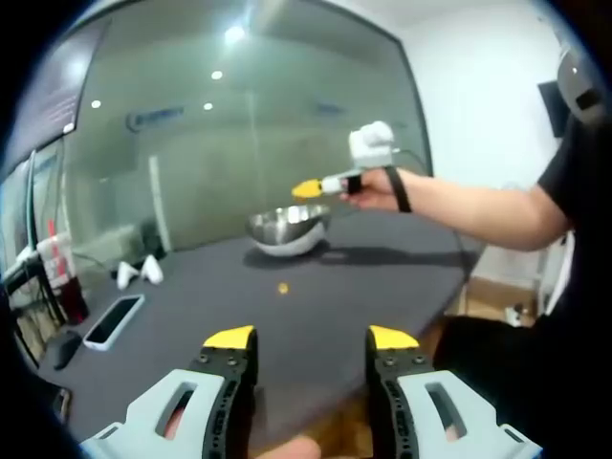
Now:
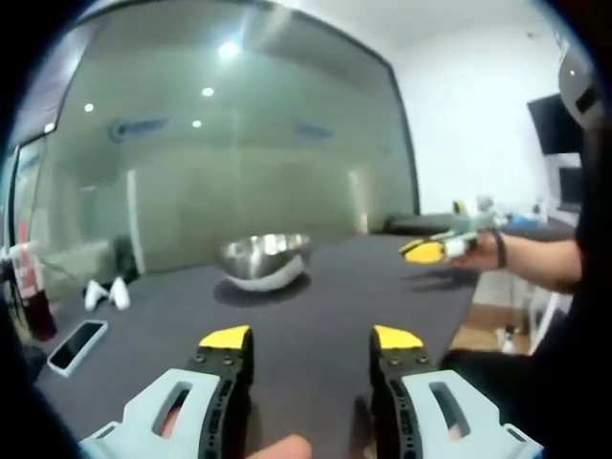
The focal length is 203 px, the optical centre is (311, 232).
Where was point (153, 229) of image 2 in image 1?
[178, 210]
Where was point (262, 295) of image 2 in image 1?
[288, 259]
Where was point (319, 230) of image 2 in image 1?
[338, 200]
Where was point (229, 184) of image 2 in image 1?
[248, 162]
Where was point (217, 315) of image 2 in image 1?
[245, 282]
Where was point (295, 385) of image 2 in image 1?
[320, 328]
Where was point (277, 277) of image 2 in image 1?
[301, 242]
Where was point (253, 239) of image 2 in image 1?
[278, 211]
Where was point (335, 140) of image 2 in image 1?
[348, 115]
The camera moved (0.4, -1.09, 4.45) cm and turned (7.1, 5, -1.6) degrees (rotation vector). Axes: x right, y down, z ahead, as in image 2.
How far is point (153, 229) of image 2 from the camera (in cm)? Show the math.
Match in image 1: (178, 210)
Lens distortion: too large to triangulate
Depth ≈ 54.8 cm
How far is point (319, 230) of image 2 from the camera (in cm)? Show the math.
Match in image 1: (338, 200)
Lens distortion: small
Without the rotation = (338, 200) rotated by (-7.1, -5, 1.6) degrees = (320, 226)
Disparity in y = 226 − 230 = -4 px, too small to triangulate
Depth ≈ 95.7 cm
